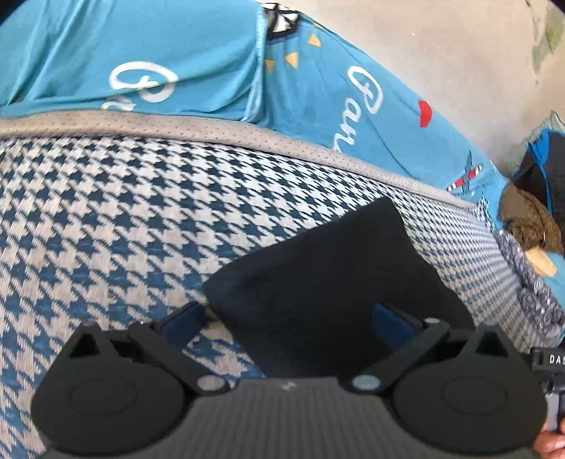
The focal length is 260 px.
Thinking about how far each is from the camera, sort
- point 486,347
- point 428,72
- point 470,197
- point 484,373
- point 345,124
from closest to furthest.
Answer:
point 484,373 → point 486,347 → point 345,124 → point 428,72 → point 470,197

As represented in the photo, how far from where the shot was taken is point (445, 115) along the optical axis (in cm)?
55.9

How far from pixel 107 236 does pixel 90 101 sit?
174 millimetres

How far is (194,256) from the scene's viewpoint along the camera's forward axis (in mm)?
168

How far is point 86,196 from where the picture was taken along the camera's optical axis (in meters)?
0.150

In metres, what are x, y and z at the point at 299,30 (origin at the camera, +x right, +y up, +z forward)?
(0.014, 0.262, 0.246)

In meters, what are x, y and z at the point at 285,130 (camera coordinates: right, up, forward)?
(-0.004, 0.145, 0.318)

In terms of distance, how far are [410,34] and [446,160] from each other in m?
0.306

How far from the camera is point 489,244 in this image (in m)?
0.554

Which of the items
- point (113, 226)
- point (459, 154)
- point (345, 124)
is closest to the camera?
point (113, 226)

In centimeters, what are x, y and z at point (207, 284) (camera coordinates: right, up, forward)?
(-4.5, -2.3, 14.0)

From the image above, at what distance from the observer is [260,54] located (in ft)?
0.777

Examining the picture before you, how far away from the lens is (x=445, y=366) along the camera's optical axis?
59 millimetres

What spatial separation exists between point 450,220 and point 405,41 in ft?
1.272

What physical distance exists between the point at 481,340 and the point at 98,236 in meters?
0.209

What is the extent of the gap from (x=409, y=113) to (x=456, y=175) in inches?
11.47

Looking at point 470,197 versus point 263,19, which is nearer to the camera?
point 263,19

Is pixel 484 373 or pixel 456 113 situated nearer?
pixel 484 373

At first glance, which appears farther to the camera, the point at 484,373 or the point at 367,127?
the point at 367,127

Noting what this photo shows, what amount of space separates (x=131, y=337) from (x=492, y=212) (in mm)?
996

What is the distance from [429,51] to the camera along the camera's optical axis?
0.398 metres

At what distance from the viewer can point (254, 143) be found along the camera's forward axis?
282mm

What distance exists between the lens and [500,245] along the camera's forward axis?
58.2 centimetres
